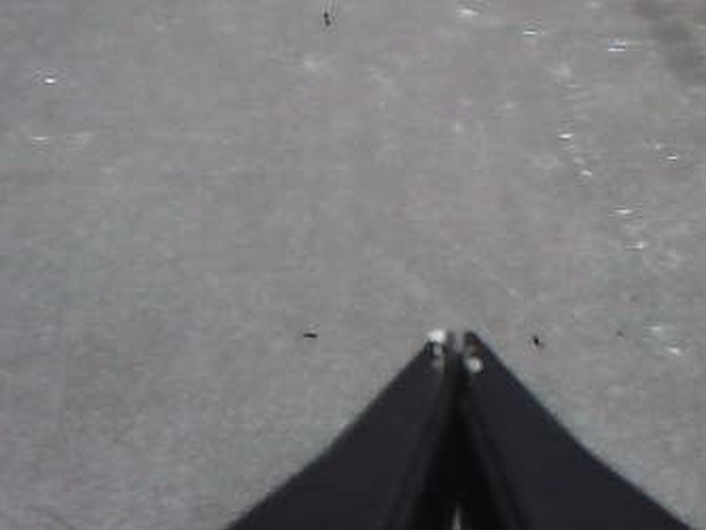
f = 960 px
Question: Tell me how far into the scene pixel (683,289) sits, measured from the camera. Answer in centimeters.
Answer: 33.1 centimeters

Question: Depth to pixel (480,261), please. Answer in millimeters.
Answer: 345 millimeters

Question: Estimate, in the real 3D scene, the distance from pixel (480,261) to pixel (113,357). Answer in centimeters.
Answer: 12.7 centimeters

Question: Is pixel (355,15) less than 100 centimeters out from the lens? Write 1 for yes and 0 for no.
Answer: 1

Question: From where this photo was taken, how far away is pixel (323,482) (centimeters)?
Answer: 9.3 centimeters

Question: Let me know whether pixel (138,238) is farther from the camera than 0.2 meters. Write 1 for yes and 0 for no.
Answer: 1

